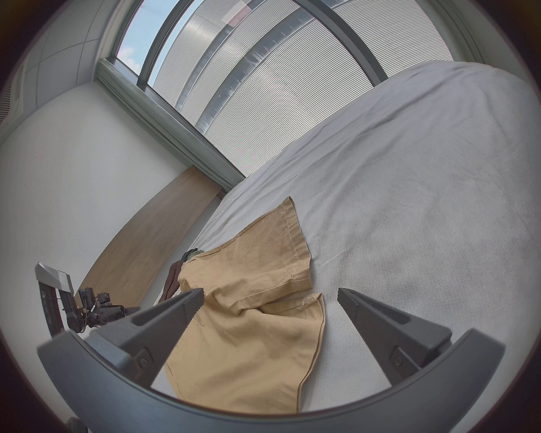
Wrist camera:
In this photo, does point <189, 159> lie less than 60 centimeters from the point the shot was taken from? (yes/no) No
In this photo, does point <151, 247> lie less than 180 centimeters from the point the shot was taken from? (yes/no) Yes
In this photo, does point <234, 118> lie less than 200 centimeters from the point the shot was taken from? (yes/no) Yes
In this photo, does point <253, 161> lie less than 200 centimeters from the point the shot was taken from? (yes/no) Yes
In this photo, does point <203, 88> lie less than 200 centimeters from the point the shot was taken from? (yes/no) Yes
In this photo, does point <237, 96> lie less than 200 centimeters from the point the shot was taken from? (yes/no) Yes
